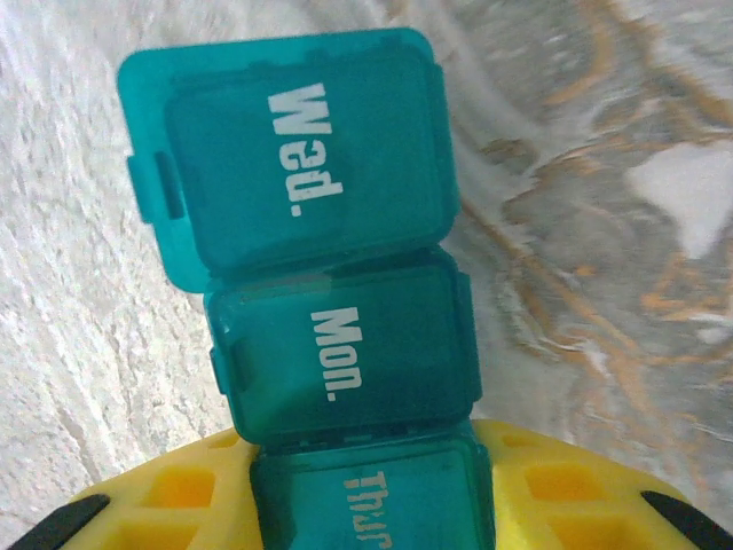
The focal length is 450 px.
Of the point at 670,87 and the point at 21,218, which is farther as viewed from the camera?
the point at 21,218

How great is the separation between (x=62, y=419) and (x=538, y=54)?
0.157 metres

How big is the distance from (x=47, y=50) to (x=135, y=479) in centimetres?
9.9

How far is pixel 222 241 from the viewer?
6.4 cm

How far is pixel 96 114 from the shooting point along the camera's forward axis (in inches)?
4.13

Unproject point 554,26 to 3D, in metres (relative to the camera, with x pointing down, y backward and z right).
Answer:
(-0.046, -0.081, 0.034)

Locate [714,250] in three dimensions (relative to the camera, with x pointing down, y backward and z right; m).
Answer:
(-0.005, -0.085, 0.066)

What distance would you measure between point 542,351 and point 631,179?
1.53 inches

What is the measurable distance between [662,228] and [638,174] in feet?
0.038

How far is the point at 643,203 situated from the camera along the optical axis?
86 mm

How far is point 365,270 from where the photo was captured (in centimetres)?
6.5

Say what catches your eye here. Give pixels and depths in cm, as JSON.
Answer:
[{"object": "teal pill box", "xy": [332, 332], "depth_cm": 6.7}]

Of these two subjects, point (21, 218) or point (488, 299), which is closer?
point (488, 299)

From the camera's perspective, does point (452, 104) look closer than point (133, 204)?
Yes

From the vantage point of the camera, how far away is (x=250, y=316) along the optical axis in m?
0.067

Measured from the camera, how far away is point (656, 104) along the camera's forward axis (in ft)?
0.266

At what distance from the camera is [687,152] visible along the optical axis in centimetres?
8.2

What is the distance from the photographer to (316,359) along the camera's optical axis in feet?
0.222
